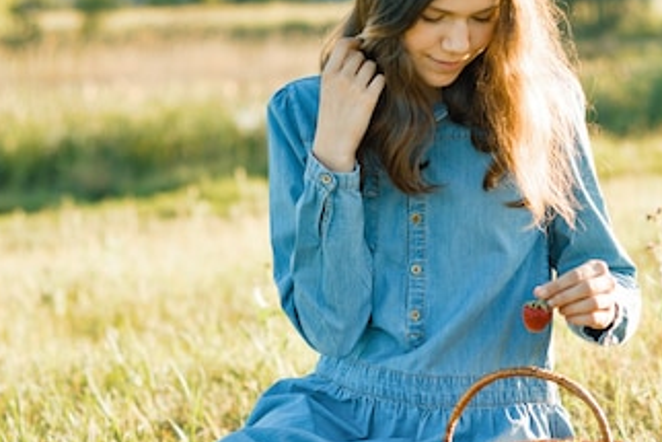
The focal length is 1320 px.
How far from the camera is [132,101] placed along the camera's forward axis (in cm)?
1311

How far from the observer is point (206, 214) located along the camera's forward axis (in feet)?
31.0

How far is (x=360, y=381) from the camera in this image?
2.90 meters

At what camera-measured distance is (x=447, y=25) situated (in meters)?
2.80

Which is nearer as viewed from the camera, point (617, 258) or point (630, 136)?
point (617, 258)

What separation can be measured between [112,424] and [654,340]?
1648mm

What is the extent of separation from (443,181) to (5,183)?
31.0ft

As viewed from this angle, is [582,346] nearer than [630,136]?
Yes

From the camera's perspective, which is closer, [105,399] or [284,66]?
[105,399]

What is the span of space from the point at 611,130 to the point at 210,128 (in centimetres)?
474

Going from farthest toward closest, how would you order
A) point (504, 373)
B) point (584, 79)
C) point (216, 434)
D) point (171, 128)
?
point (584, 79), point (171, 128), point (216, 434), point (504, 373)

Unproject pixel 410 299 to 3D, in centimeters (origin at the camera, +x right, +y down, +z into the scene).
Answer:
(17, 17, 289)

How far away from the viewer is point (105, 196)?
1146 centimetres

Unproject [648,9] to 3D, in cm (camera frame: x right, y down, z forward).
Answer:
(731, -489, 2996)

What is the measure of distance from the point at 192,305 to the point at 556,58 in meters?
2.76

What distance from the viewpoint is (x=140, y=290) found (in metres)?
5.76

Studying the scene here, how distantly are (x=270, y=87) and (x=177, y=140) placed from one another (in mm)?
2413

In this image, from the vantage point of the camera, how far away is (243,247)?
23.1ft

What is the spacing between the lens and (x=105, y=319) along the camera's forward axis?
5441 mm

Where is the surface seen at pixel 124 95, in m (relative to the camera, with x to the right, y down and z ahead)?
(-2.06, -1.25, 13.48)

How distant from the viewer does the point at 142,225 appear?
9.32 meters

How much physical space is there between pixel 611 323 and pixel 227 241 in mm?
4914

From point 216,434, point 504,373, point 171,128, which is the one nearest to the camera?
point 504,373
